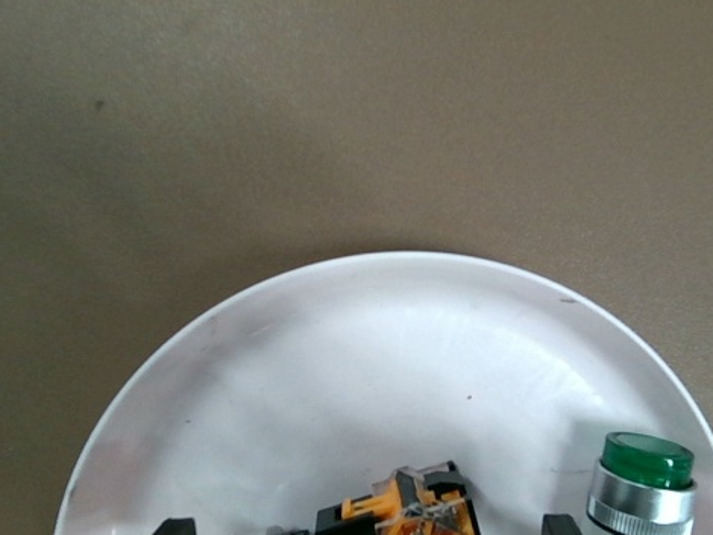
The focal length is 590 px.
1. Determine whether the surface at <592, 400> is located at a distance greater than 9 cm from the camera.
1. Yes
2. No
1.
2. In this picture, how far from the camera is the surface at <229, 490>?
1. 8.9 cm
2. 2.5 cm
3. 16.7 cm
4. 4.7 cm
3.
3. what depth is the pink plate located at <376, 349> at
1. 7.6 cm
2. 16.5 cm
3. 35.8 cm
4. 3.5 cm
2.
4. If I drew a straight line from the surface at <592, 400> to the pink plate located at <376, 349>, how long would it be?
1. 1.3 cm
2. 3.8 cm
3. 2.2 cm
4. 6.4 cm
4.
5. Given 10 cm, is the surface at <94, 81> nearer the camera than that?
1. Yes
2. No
2.
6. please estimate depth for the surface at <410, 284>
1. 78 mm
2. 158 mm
2.
